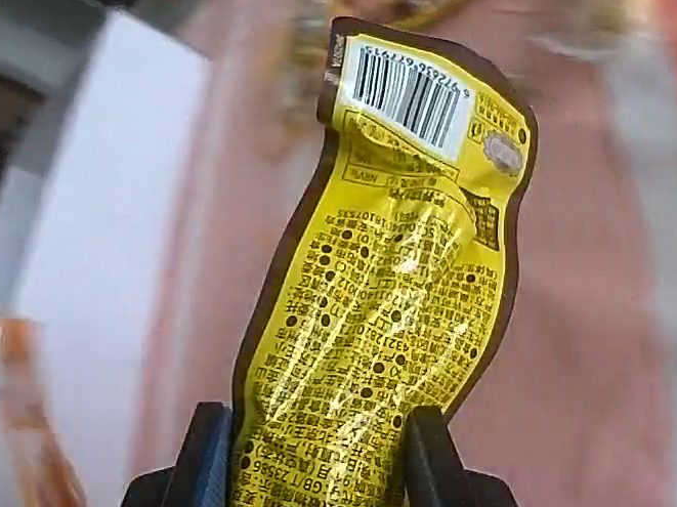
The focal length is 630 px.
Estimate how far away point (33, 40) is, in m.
3.898
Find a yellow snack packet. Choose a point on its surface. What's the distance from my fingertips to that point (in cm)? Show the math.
Where the fingertips would meet: at (318, 435), depth ≈ 12.9 cm
Yellow snack packet: at (382, 278), depth ≈ 12.1 cm
Forward = object depth − fingertip depth = 12.1 − 12.9 = -0.8 cm
Right of the fingertips ≈ 1.2 cm
Down from the fingertips ≈ -3.3 cm
Straight-line distance = √(forward² + right² + down²) = √((-0.8)² + 1.2² + (-3.3)²) = 3.6 cm
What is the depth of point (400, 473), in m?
0.110
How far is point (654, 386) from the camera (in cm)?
14.5
